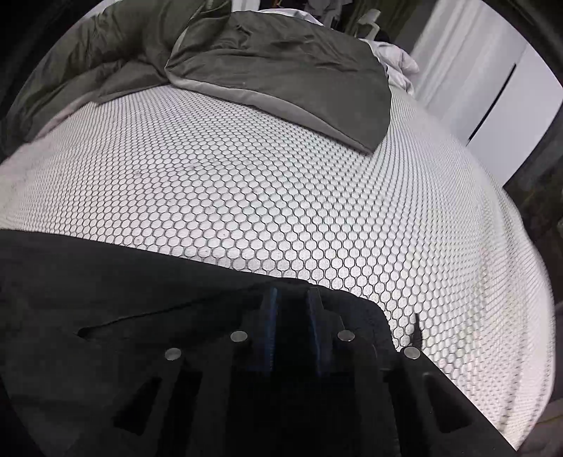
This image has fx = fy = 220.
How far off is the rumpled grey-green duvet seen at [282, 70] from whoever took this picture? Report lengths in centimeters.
31.5

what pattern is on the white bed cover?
dark honeycomb-like outlines

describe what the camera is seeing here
A wrist or gripper camera looks over a bed with a white patterned cover, a rumpled grey-green duvet at the far end and dark fabric close to the dark gripper jaws.

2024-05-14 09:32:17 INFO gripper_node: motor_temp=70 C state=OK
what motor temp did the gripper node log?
70 C

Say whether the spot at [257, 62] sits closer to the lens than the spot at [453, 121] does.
yes

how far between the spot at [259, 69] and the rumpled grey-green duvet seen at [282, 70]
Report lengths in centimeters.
4.2

